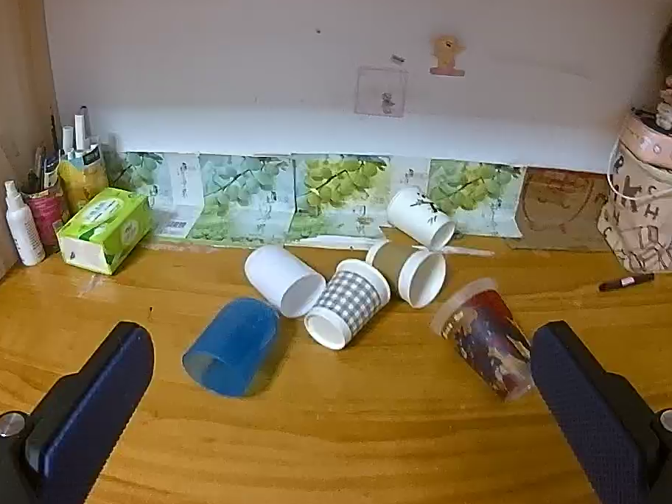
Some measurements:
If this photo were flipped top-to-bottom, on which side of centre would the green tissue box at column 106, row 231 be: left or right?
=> Left.
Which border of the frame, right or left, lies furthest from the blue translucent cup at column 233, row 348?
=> Right.
